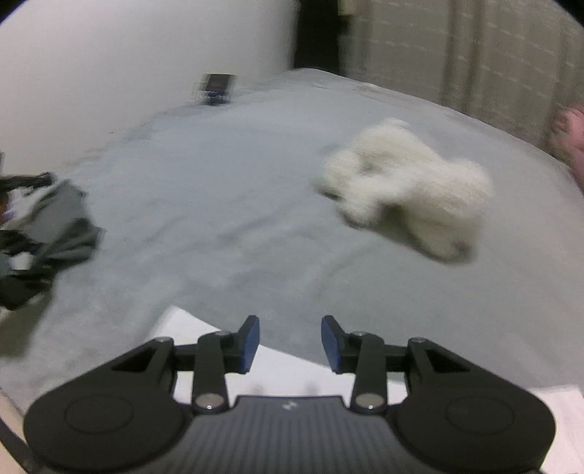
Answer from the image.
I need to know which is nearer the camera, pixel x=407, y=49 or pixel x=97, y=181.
pixel x=97, y=181
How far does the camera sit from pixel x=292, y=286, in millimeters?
293 mm
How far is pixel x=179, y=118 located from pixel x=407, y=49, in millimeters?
1712 mm
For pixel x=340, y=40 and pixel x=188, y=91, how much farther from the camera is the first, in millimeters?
296 mm
